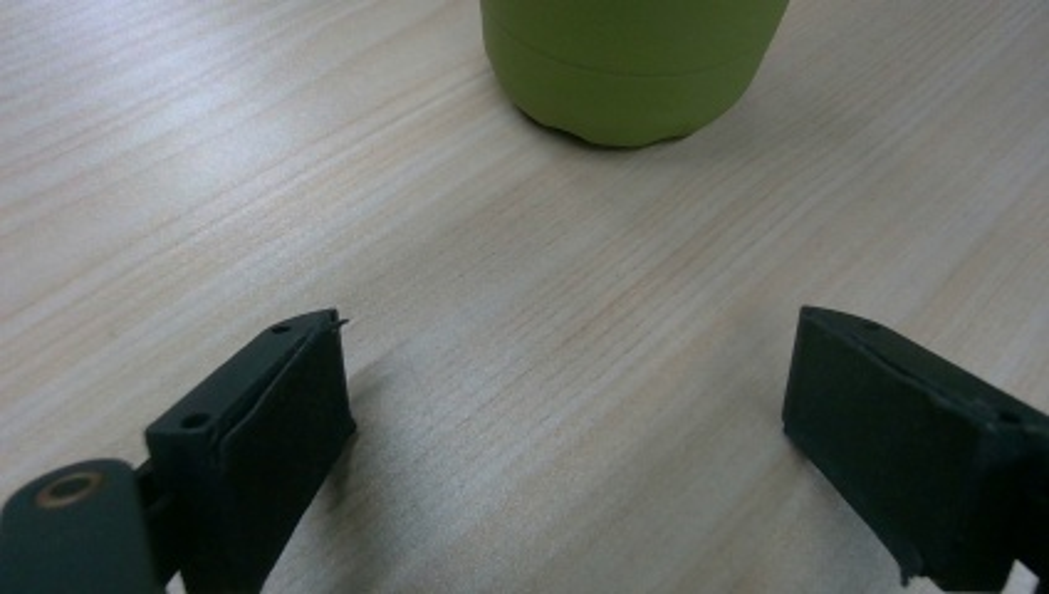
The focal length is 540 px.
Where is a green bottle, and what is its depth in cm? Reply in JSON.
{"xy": [624, 70], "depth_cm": 11.1}
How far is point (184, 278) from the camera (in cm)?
11.6
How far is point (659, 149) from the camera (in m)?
0.14
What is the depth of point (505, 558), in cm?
9.1
